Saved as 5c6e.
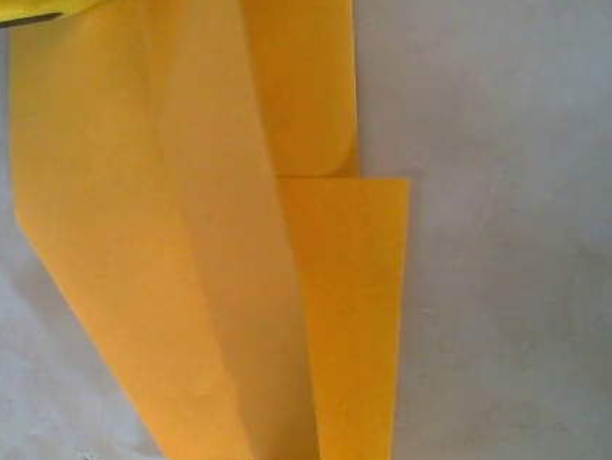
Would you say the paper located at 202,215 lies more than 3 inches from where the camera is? yes
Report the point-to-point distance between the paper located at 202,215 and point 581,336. Roughly 2.8 inches.
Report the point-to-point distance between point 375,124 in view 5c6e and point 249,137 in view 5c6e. About 1.0 inches, straight-line.
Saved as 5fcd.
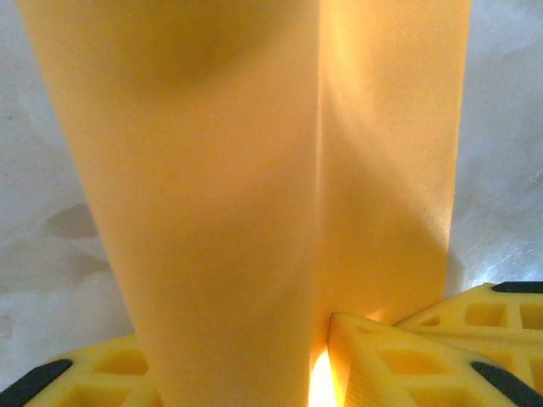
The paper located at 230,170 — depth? Its depth is about 2.4 inches.
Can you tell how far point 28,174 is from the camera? 2.4 inches.
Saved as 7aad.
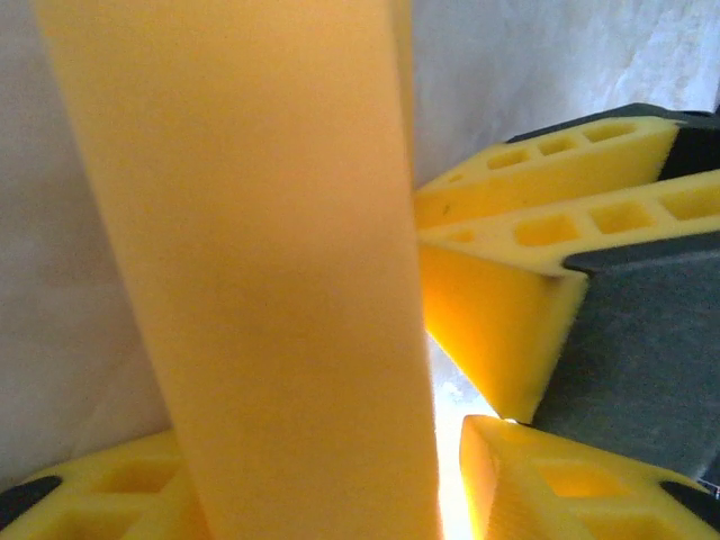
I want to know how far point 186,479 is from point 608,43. Around 9.2 inches, point to point.
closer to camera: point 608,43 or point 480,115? Point 480,115 is nearer.
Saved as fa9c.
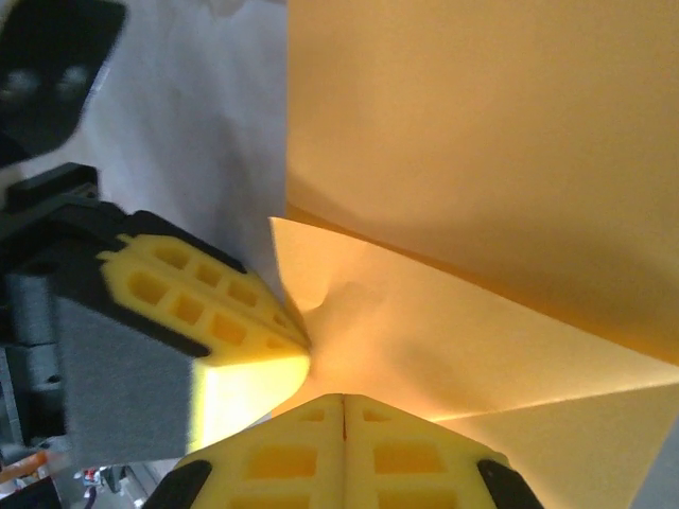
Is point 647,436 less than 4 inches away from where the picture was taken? yes
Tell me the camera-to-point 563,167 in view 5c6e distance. Point 563,167 in view 5c6e sits about 3.3 inches away.
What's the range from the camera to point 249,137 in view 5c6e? 4.3 inches.
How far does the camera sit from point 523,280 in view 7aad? Approximately 2.7 inches.
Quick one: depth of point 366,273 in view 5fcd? It's roughly 3.5 inches from the lens.
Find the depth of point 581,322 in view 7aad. 2.7 inches from the camera.
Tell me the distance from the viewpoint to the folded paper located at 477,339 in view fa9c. 3.6 inches, roughly.
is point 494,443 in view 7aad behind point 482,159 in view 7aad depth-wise no
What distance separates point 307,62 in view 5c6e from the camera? Maybe 4.1 inches.
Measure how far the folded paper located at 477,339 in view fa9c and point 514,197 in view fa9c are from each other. I get 1.2 inches.
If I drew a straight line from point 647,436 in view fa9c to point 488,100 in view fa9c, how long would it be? Straight line: 2.6 inches.
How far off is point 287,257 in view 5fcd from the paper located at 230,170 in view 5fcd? Somewhere around 0.9 inches.
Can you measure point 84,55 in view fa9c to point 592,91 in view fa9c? That's roughly 4.3 inches.
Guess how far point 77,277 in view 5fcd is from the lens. Estimated at 2.8 inches.
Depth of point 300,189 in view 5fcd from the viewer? About 2.8 inches.
